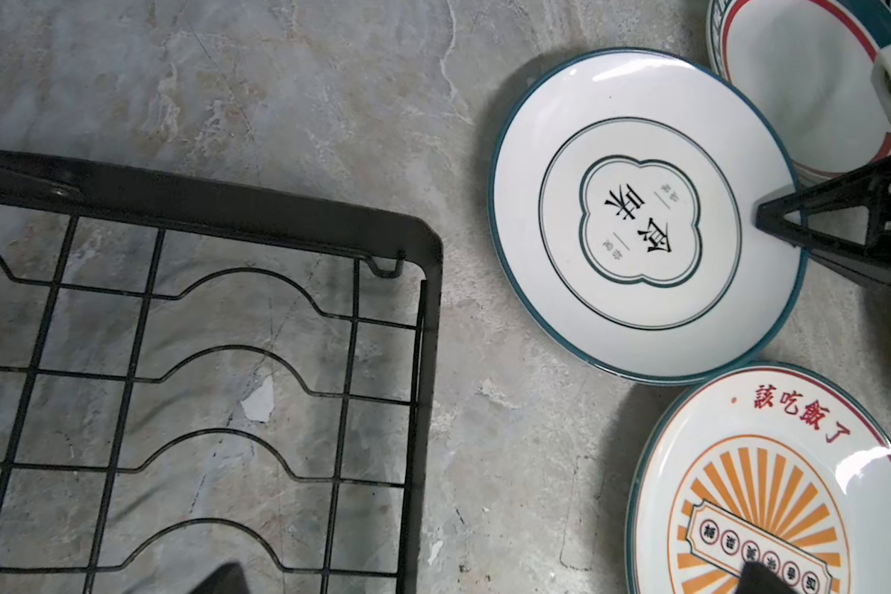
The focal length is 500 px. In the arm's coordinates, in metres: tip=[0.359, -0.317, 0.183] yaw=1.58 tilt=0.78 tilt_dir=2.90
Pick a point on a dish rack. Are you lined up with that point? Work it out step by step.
Dish rack: at (46, 316)
Where the gripper would land if lowered straight down: (425, 509)
Offset right in the image ≈ -0.162 m
Offset up in the image ≈ 0.074 m
Image right, in the arm's axes = (cos(yaw), sin(yaw)) = (cos(1.58), sin(1.58)) = (-0.009, 1.000)
Image up, in the arm's axes = (-sin(yaw), cos(yaw)) = (-1.000, -0.009)
Move = offset right × image right + offset up × image up = -0.162 × (-0.009, 1.000) + 0.074 × (-1.000, -0.009) = (-0.073, -0.163) m
Target = tip + move = (0.359, -0.317) + (-0.073, -0.163) = (0.286, -0.480) m
Distance to move = √((-0.073)² + (-0.163)²) = 0.179 m
Lined up (within 0.02 m)? 0.179 ≥ 0.02, so no
